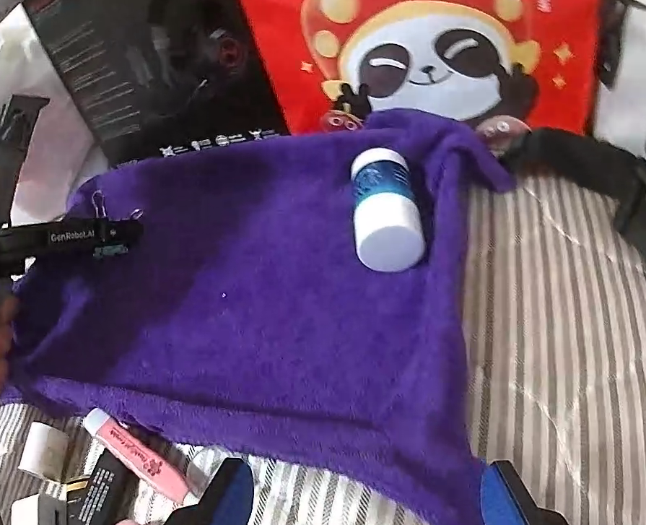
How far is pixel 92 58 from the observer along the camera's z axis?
0.33 m

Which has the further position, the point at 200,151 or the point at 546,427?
the point at 200,151

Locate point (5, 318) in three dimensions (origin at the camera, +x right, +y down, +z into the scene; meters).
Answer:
(-0.209, 0.023, 0.236)

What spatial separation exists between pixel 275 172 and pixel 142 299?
0.13 meters

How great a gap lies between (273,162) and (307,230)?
0.07 m

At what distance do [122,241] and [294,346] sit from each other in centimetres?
18.5

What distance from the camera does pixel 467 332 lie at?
0.699ft

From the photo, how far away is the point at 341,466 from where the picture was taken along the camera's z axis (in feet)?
0.55

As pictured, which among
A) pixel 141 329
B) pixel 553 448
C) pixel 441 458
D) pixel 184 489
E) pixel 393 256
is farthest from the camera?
pixel 141 329

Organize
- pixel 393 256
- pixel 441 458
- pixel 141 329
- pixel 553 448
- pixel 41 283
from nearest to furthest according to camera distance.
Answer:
pixel 441 458
pixel 553 448
pixel 393 256
pixel 141 329
pixel 41 283

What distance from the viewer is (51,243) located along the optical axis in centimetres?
23.0

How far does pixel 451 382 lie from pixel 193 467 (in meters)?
0.14

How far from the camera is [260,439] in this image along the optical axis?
0.558ft

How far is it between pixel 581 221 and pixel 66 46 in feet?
1.44

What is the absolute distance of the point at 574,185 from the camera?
0.27m

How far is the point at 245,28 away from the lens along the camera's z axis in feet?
0.98

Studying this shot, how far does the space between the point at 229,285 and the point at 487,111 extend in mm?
207

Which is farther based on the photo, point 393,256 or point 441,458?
point 393,256

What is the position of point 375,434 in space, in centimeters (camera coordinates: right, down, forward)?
(1.9, 6.2, 15.1)

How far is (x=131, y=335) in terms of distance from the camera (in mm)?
272

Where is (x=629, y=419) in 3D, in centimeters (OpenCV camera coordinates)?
(13.8, 6.5, 15.6)

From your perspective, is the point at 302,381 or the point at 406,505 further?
the point at 302,381

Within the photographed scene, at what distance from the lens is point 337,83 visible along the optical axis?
11.68 inches
